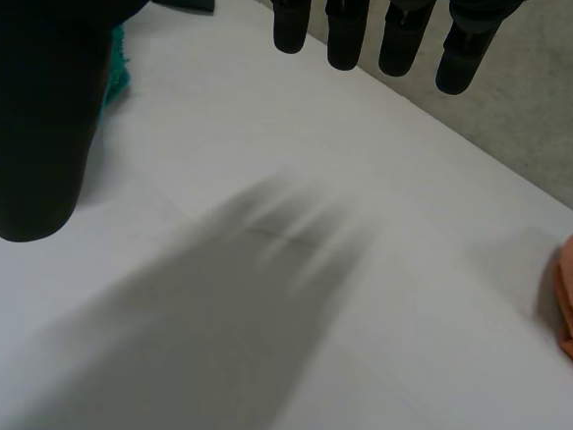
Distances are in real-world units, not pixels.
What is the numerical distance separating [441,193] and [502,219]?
0.081m

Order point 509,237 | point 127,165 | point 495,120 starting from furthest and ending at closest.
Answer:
point 495,120 > point 509,237 > point 127,165

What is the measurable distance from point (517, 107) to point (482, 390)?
509 millimetres

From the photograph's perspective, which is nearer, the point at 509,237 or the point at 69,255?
the point at 69,255

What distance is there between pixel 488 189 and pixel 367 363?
362mm

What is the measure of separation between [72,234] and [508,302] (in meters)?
0.301

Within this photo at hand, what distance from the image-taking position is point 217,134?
301 millimetres

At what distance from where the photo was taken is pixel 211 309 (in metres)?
0.187

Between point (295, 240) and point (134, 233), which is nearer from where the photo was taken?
point (134, 233)

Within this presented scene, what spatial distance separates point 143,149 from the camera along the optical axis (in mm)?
250

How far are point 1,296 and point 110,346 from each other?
1.89 inches

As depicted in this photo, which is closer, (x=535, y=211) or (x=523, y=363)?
(x=523, y=363)

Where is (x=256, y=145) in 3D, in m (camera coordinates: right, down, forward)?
(-0.025, -0.056, 0.313)

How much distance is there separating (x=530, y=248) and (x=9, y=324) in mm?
429

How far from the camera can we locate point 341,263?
0.251 metres

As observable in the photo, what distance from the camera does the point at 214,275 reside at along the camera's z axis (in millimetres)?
203

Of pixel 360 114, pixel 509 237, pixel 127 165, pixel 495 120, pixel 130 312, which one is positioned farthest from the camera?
pixel 495 120

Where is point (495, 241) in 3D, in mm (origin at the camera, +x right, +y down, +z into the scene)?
(198, 25, 372)

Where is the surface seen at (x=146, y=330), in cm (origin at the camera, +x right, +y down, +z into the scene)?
(-6.1, 5.0, 16.7)

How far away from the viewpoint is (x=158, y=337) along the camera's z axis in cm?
16.7

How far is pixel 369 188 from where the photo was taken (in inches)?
13.35

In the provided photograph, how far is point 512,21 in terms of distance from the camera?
1.803ft

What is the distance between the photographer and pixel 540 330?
0.288 m
